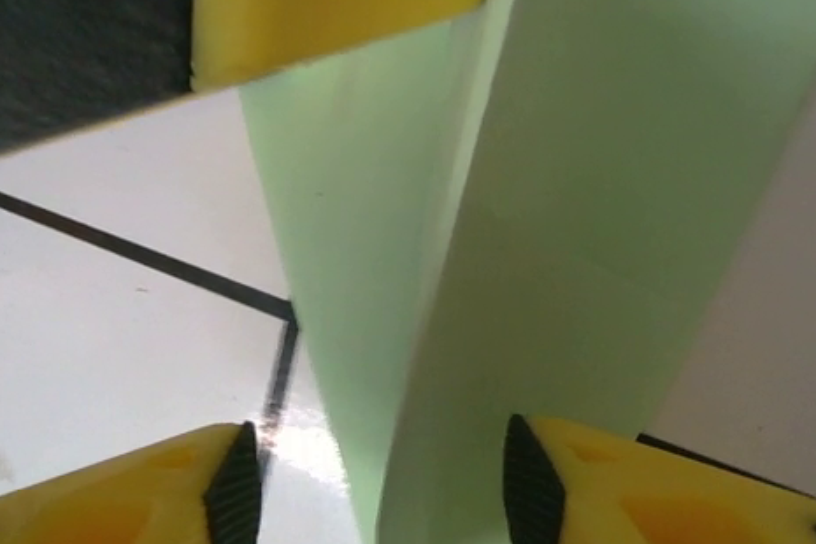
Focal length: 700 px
1. sideways move needed to align with the paper at (650, 125), in inches?
Probably 1.6 inches to the right.
2. What's the vertical misalignment between the gripper heading and the paper at (650, 125), seen in the wrist cam, in inches?
Around 1.4 inches up, I think.
3. How far does the arm still need to advance before the fingertips are even with the paper at (650, 125), in inches?
Roughly 1.3 inches.
